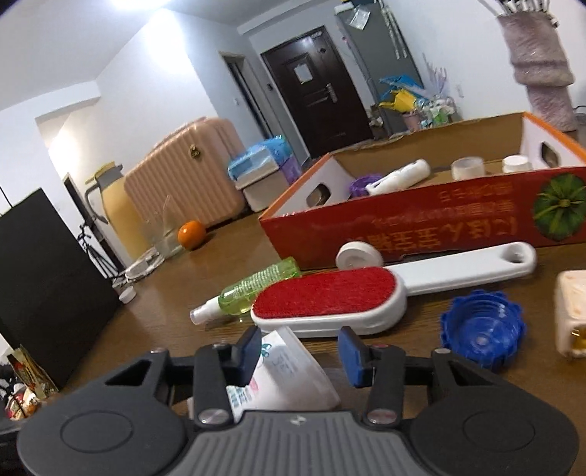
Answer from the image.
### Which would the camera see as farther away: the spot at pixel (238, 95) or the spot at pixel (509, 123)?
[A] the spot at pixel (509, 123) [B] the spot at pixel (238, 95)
B

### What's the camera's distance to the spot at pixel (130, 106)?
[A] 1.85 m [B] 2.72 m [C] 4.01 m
B

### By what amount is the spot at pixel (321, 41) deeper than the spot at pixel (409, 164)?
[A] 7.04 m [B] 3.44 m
B

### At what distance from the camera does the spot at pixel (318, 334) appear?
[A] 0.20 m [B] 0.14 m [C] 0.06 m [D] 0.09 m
A

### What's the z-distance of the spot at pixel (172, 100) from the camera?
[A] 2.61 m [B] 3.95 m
A

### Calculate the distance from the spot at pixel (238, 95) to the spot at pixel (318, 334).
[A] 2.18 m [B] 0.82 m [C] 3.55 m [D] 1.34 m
C

